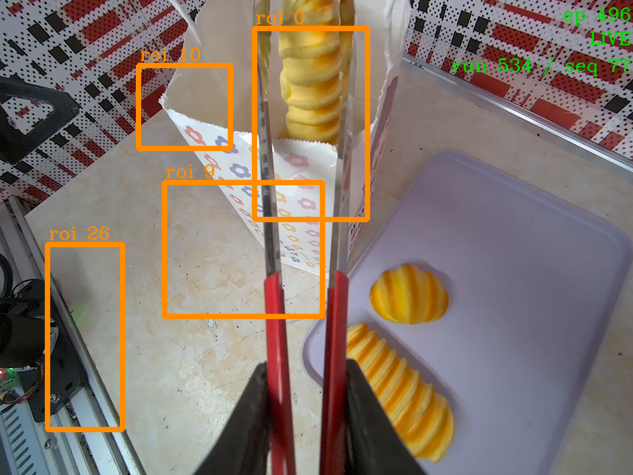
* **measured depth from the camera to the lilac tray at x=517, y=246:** 37 cm.
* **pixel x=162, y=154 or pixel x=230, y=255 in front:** Pixel x=230, y=255.
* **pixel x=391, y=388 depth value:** 29 cm.
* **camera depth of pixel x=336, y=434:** 7 cm.
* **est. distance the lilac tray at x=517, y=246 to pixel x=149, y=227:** 56 cm.
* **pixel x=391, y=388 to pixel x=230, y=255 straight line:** 27 cm.
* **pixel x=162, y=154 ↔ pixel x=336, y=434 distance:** 56 cm.
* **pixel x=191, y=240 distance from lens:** 43 cm.
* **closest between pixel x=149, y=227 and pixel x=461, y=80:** Pixel x=149, y=227.
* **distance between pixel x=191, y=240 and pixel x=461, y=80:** 57 cm.
